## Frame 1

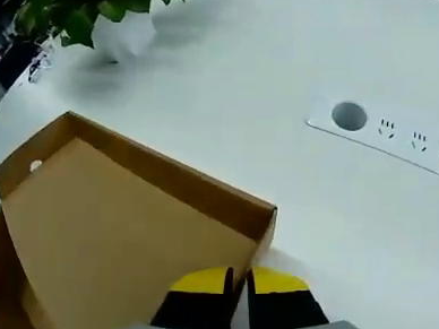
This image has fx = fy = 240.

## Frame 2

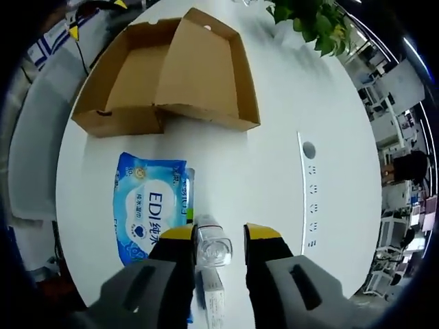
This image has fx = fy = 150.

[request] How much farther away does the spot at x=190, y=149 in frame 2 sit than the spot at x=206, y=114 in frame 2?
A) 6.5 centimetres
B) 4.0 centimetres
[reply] A
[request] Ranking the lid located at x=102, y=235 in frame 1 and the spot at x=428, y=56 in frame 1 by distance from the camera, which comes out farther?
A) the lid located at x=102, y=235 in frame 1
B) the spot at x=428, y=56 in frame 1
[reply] B
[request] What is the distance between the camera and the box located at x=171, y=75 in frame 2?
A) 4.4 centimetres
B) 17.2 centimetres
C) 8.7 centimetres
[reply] B
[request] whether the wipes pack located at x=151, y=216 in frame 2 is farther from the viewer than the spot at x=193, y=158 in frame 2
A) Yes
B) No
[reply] B
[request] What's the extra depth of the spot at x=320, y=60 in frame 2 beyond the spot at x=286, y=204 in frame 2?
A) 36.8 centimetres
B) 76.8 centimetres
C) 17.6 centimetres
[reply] C
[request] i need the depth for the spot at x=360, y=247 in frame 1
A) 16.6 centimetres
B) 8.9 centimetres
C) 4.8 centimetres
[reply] A
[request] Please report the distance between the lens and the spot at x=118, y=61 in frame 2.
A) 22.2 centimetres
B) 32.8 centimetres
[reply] A
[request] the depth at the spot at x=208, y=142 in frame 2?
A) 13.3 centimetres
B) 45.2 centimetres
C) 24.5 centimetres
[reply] C
